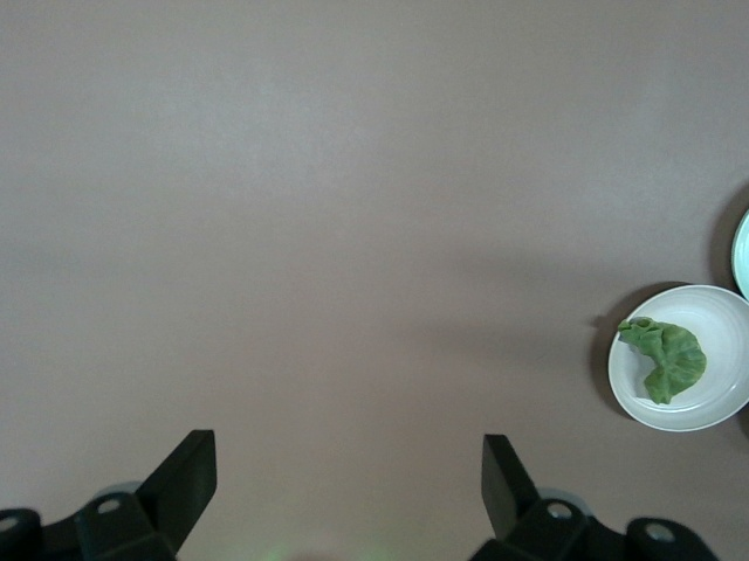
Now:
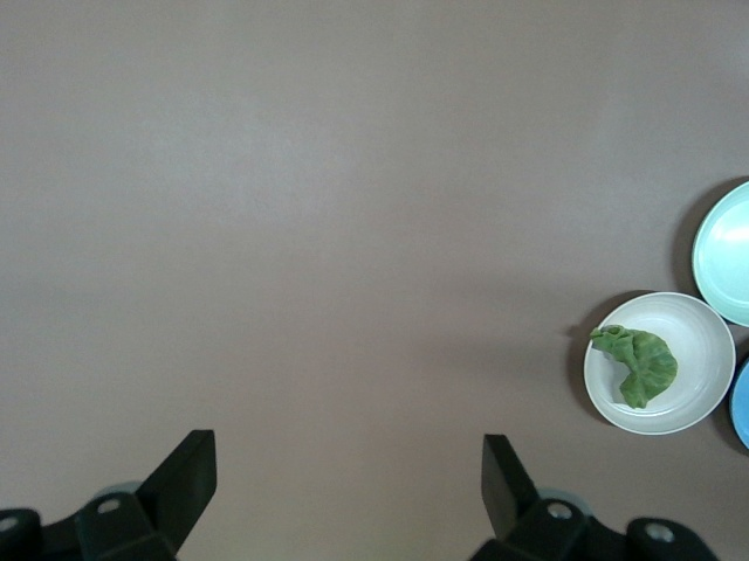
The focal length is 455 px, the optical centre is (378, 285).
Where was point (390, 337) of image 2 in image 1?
[407, 320]
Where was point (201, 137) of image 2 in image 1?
[214, 101]
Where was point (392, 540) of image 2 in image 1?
[400, 525]
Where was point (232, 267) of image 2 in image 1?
[244, 241]
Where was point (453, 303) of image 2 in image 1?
[475, 288]
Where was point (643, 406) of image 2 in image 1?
[667, 401]
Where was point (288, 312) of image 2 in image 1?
[301, 291]
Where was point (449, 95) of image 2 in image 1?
[483, 64]
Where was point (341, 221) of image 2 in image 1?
[360, 197]
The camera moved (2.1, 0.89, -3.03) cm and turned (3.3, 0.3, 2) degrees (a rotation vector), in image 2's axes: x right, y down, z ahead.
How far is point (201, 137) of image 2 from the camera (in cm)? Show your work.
Same point in image 1: (214, 101)
Lens distortion: small
Without the rotation = (214, 101) rotated by (-3.3, -0.3, -2) degrees = (209, 136)
Shift in x = 209 - 201 = 8 px, too small to triangulate
Estimated depth ≈ 59.8 cm
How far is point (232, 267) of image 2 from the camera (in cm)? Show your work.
Same point in image 1: (244, 241)
Lens distortion: small
Without the rotation = (244, 241) rotated by (-3.3, -0.3, -2) degrees = (241, 272)
Shift in x = 241 - 232 = 9 px, too small to triangulate
Estimated depth ≈ 62.2 cm
